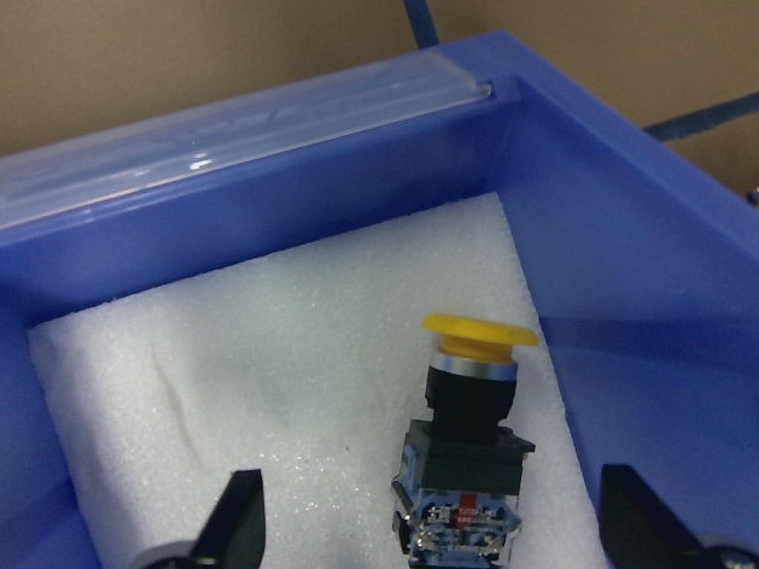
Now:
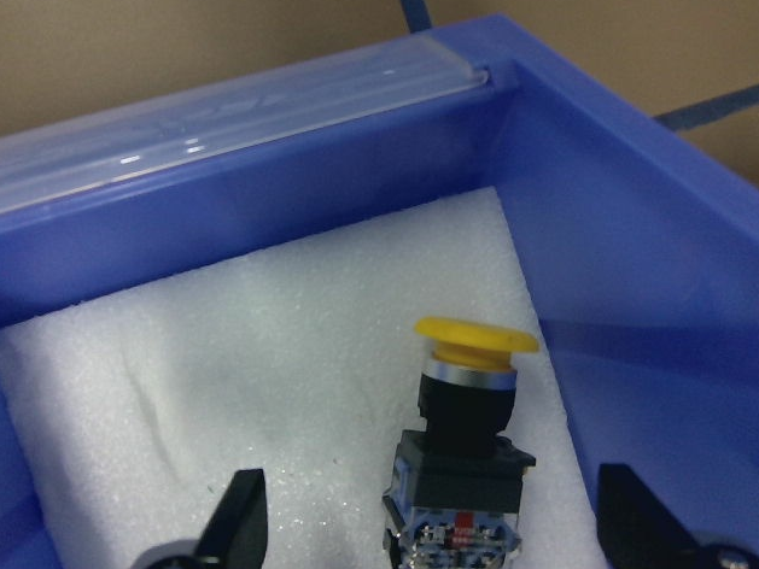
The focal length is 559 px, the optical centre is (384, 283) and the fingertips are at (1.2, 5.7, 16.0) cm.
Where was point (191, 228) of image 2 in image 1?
[214, 231]
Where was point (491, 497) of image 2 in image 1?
[493, 480]
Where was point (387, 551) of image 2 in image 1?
[397, 532]
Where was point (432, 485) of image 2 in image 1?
[439, 469]
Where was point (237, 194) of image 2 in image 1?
[254, 201]
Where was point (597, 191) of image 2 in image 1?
[592, 196]
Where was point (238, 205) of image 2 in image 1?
[256, 211]
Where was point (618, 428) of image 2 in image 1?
[613, 418]
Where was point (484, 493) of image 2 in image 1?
[487, 477]
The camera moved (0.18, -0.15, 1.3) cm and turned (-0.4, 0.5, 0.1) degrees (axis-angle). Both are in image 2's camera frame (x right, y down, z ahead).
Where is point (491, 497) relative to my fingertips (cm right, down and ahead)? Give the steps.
Same point in image 1: (493, 480)
Lens distortion: small
Corrected for the turn = (493, 480) rotated by (0.4, -0.5, -0.1) degrees = (488, 475)
Disparity in y = 475 - 497 = -22 px
Pixels from centre = 475 - 283 = 192 px
Depth = (focal length * move down - pixels from centre * move ahead) / disparity = (559 * (-0.15) - 192 * 1.3) / (-22) = (-83.85 - 249.6) / (-22) = -333.45 / (-22) = 15.2 cm
Right of the camera = (x - centre x) * depth / focal length = (491 - 384) * 15.2 / 559 = 2.9 cm
Down from the camera = (y - centre y) * depth / focal length = (497 - 283) * 15.2 / 559 = 5.8 cm
Offset = (right, down, depth) - fingertips = (2.9, 5.8, 15.2) - (1.2, 5.7, 16.0) = (1.7, 0.1, -0.8) cm
If I closed now, would that point be between the fingertips? yes
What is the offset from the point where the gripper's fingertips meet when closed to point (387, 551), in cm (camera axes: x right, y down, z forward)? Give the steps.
Same point in image 1: (397, 532)
Lens distortion: small
Corrected for the turn = (397, 532) rotated by (0.4, -0.5, -0.1) degrees = (393, 527)
Disparity in y = 527 - 551 = -24 px
Pixels from centre = 527 - 283 = 244 px
Depth = (focal length * move down - pixels from centre * move ahead) / disparity = (559 * (-0.15) - 244 * 1.3) / (-24) = (-83.85 - 317.2) / (-24) = -401.05 / (-24) = 16.7 cm
Right of the camera = (x - centre x) * depth / focal length = (387 - 384) * 16.7 / 559 = 0.1 cm
Down from the camera = (y - centre y) * depth / focal length = (551 - 283) * 16.7 / 559 = 8.0 cm
Offset = (right, down, depth) - fingertips = (0.1, 8.0, 16.7) - (1.2, 5.7, 16.0) = (-1.1, 2.3, 0.7) cm
If I closed now, would that point be between the fingertips? no
